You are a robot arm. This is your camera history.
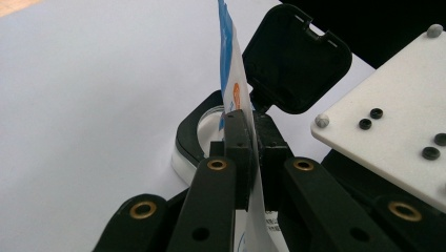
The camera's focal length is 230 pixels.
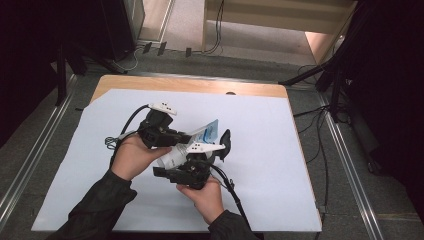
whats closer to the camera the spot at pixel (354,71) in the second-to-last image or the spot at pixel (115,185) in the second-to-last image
the spot at pixel (115,185) in the second-to-last image
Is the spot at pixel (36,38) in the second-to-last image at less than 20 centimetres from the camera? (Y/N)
N
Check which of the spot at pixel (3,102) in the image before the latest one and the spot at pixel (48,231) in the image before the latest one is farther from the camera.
the spot at pixel (3,102) in the image before the latest one
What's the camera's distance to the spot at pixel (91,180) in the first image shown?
approximately 22.2 centimetres
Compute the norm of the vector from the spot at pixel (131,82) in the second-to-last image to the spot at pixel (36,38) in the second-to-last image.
approximately 12.3 centimetres
